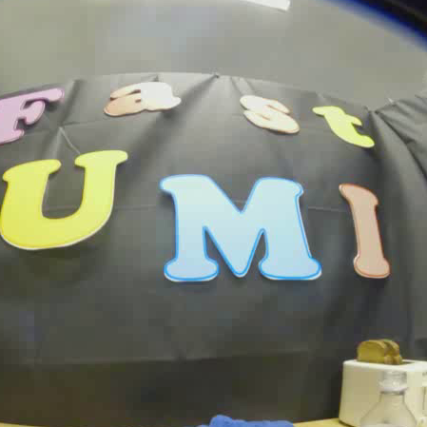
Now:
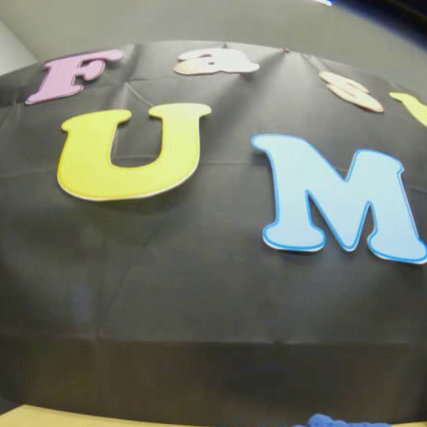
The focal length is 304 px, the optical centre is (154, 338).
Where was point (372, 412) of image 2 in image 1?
[274, 412]
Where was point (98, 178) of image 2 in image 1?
[31, 229]
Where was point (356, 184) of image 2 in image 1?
[251, 213]
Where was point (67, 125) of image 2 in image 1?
[7, 175]
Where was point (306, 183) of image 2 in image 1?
[204, 219]
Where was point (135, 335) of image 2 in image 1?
[65, 358]
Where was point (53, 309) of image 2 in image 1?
[0, 340]
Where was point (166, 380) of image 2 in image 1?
[93, 394]
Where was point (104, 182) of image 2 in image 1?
[35, 232]
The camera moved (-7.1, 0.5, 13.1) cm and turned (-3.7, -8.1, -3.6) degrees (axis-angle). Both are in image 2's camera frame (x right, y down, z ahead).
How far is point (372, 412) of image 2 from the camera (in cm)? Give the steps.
In image 1: (274, 412)
Lens distortion: too large to triangulate
Estimated depth ≈ 48.1 cm
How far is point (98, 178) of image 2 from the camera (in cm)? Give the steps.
In image 1: (31, 229)
Lens distortion: too large to triangulate
Estimated depth ≈ 52.0 cm
